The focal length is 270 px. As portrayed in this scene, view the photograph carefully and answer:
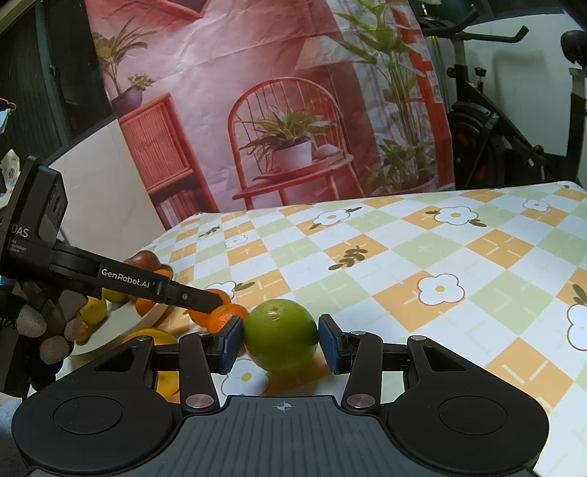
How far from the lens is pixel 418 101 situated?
0.879 m

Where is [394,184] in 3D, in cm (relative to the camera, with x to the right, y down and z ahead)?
(45.8, -29.2, 101.5)

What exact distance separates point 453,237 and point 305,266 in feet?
0.540

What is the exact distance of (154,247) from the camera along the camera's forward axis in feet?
1.902

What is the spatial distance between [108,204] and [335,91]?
112.3cm

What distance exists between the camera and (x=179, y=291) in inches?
7.79

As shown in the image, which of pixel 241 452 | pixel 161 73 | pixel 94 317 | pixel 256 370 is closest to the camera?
pixel 241 452

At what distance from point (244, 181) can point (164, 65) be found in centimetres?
51.7

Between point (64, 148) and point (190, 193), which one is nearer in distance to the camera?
point (190, 193)

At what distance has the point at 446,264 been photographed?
0.213m

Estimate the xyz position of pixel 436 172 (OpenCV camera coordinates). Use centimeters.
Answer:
(68.0, -36.8, 101.6)

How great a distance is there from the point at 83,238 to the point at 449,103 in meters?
1.905

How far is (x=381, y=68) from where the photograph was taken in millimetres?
811

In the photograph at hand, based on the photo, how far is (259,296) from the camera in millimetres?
276

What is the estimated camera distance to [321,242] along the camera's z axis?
0.336 meters

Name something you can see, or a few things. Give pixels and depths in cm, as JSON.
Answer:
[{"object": "green citrus", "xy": [281, 336], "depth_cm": 12.9}]

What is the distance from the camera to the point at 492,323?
13.9 centimetres

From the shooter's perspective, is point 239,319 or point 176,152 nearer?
point 239,319
